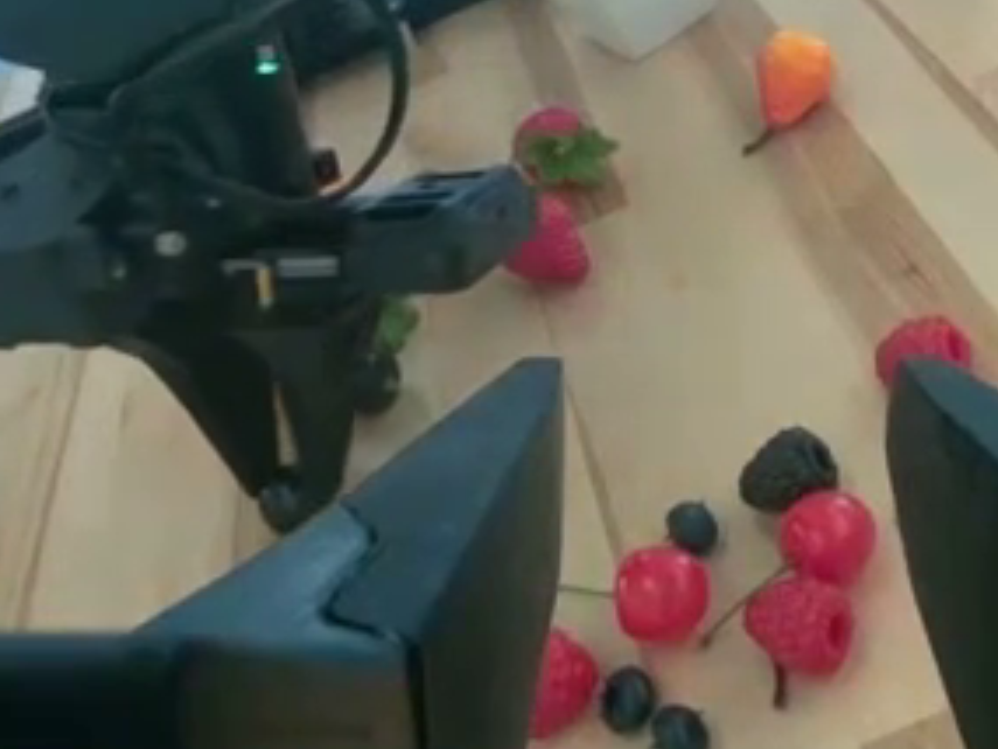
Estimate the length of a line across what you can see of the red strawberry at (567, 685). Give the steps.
True size ~ 2.2 cm
Edge pixels: (558, 730), (576, 641)
Size in the image = sqrt((576 - 558)**2 + (730 - 641)**2) = 91 px
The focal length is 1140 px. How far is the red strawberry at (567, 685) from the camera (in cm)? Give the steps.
Distance from the camera = focal length * true size / size in the image = 1140 * 2.2 / 91 = 27.6 cm
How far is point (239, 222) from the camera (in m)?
0.273
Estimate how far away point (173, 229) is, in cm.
26.6
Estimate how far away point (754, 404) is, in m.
0.348
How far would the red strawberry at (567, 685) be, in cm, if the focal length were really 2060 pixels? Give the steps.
Distance from the camera = focal length * true size / size in the image = 2060 * 2.2 / 91 = 49.8 cm
